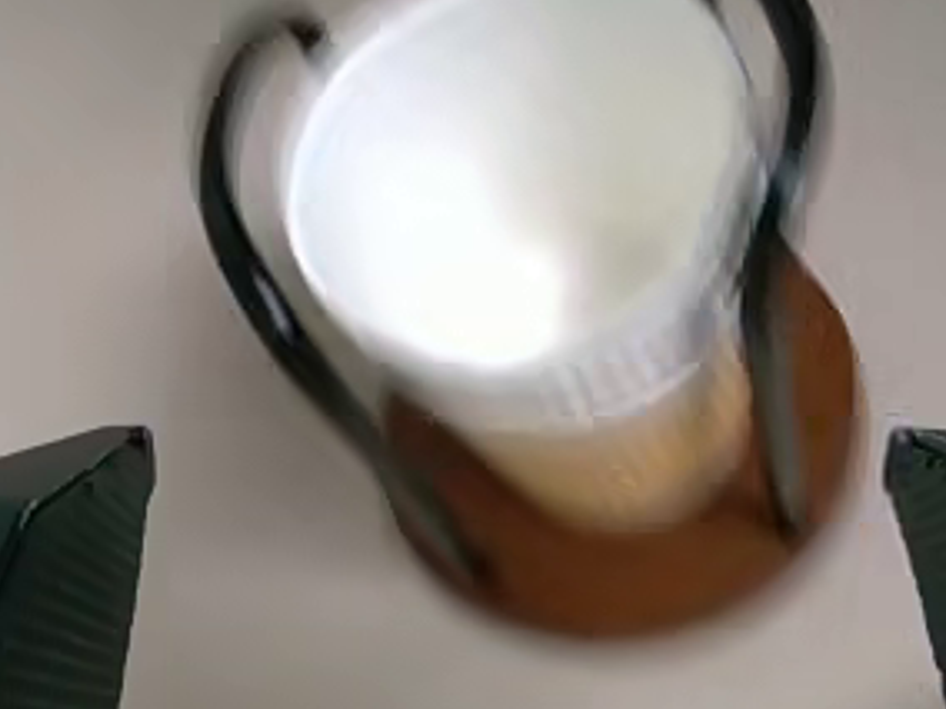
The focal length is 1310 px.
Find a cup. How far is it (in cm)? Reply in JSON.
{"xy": [537, 181], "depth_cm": 23.9}
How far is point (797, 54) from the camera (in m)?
0.178
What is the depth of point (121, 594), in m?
0.096
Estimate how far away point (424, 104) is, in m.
0.227
